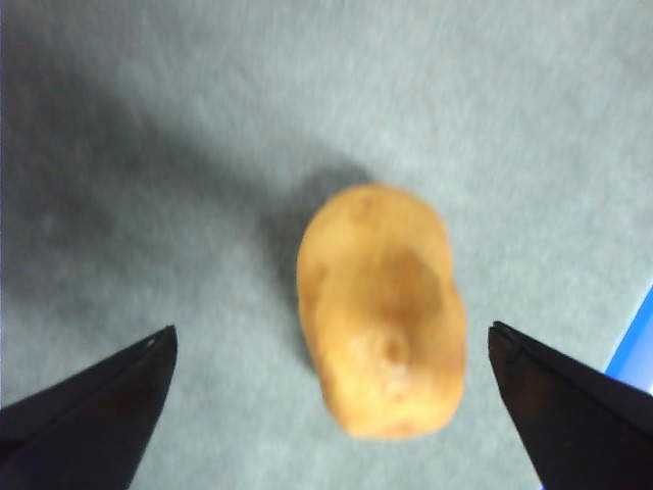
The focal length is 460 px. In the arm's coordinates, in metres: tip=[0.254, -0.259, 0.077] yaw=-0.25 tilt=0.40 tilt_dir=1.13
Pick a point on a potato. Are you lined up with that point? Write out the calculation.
Potato: pixel (383, 311)
Going straight down, the gripper lands at: (329, 330)
Offset right in the picture ≈ 0.017 m
Offset up in the picture ≈ 0.005 m
Picture right, in the arm's axes = (cos(yaw), sin(yaw)) = (cos(-0.25), sin(-0.25)) = (0.969, -0.247)
Picture up, in the arm's axes = (-sin(yaw), cos(yaw)) = (0.247, 0.969)
Move = offset right × picture right + offset up × picture up = 0.017 × (0.969, -0.247) + 0.005 × (0.247, 0.969) = (0.018, 0.001) m
Goal = tip + move = (0.254, -0.259) + (0.018, 0.001) = (0.272, -0.258) m
Distance to move = √(0.018² + 0.001²) = 0.018 m
Lined up (within 0.02 m)? 0.018 < 0.02, so yes
